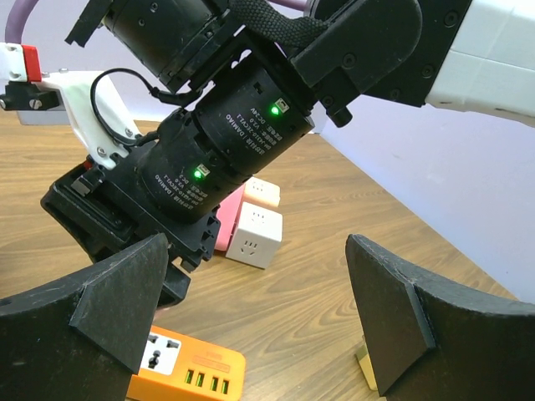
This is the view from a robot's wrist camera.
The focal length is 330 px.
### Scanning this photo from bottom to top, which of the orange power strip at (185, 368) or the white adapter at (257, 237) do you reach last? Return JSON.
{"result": "the white adapter"}

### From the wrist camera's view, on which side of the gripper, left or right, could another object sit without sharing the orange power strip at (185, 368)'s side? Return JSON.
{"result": "right"}

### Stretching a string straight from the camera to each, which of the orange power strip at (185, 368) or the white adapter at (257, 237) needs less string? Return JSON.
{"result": "the orange power strip"}

